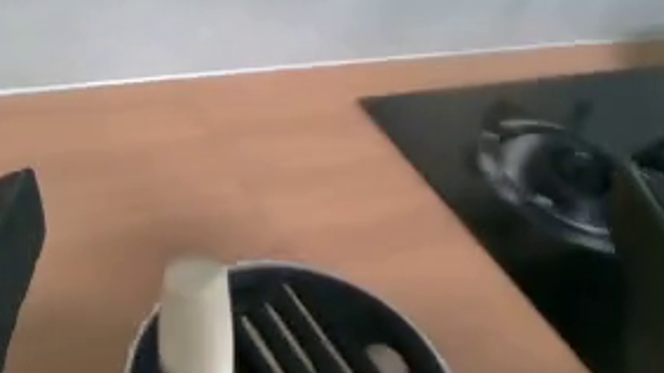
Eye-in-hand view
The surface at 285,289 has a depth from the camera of 34 cm.
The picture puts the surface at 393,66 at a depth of 93 cm.
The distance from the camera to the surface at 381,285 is 64 cm.
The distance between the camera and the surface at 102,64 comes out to 74 cm.
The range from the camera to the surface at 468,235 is 73 cm.
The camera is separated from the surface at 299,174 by 72 cm.
